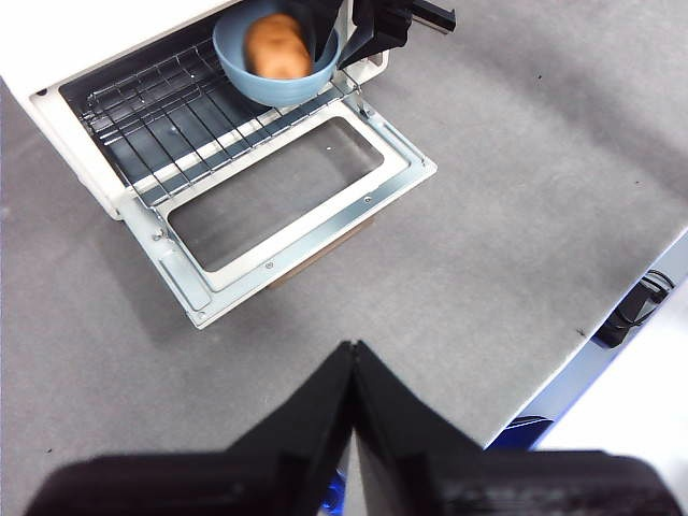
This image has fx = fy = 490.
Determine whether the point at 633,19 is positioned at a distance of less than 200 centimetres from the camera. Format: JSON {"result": true}
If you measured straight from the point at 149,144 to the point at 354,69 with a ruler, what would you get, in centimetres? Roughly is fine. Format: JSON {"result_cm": 25}
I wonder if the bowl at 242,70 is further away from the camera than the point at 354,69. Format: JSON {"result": false}
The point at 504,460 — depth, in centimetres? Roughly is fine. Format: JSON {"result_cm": 6}
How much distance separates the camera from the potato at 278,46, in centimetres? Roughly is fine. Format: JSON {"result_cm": 47}
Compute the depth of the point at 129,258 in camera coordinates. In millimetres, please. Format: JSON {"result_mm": 513}
